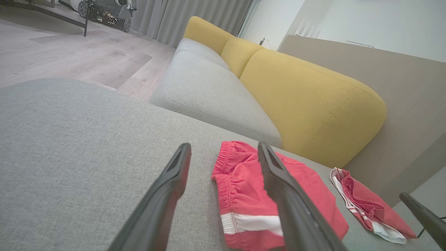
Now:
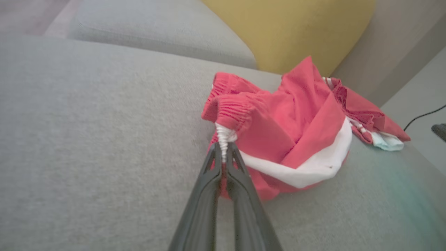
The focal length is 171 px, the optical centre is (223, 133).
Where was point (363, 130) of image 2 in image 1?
[365, 218]
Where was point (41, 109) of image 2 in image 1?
[162, 155]
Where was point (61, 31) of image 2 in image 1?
[135, 85]
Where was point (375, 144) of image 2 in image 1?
[374, 232]
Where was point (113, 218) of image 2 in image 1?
[197, 226]
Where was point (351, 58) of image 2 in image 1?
[367, 152]
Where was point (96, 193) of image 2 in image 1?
[189, 210]
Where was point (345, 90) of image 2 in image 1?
[352, 181]
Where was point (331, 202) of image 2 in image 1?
out of view
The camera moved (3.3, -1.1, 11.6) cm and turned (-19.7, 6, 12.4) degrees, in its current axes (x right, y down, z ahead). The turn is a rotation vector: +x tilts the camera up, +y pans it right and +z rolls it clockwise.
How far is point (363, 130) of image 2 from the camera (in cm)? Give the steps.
In image 1: (365, 218)
Lens distortion: too large to triangulate
Depth ≈ 29.4 cm
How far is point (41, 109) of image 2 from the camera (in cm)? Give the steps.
In image 1: (162, 155)
Lens distortion: too large to triangulate
Depth ≈ 13.8 cm
